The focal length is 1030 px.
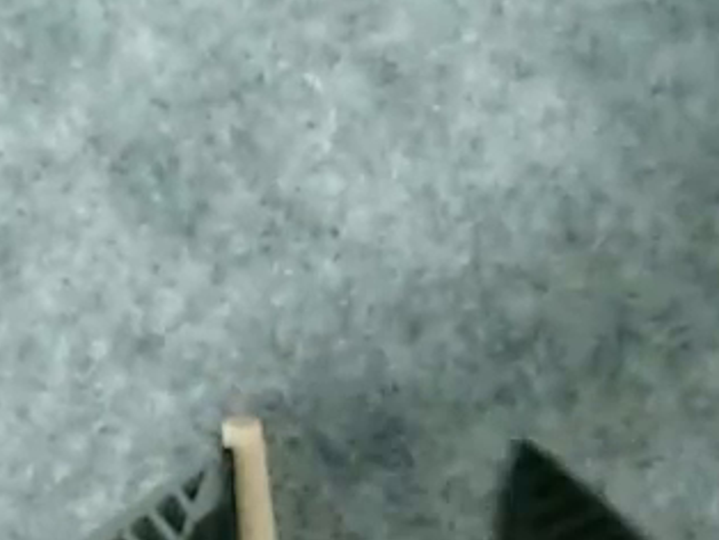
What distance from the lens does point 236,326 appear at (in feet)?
0.394

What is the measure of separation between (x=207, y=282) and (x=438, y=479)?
0.038 m

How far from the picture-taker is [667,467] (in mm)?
132

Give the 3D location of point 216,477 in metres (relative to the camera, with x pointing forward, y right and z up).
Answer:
(0.118, -0.017, -0.024)

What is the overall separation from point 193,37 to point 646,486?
7.9cm

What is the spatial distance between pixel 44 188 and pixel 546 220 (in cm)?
5.7

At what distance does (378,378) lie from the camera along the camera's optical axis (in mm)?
124

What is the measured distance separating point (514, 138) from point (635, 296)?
25 millimetres

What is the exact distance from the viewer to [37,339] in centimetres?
11.7

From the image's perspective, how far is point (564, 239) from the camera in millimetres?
123

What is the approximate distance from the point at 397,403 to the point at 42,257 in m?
0.045

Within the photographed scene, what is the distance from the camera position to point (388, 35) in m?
0.115

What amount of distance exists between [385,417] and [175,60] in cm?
4.8

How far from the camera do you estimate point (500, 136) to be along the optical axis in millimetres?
119

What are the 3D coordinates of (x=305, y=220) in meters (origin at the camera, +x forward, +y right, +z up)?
(0.118, -0.006, 0.006)

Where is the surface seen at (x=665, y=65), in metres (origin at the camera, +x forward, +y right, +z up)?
(0.120, 0.034, 0.023)

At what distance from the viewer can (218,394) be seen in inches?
4.79

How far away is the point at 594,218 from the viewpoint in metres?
0.123
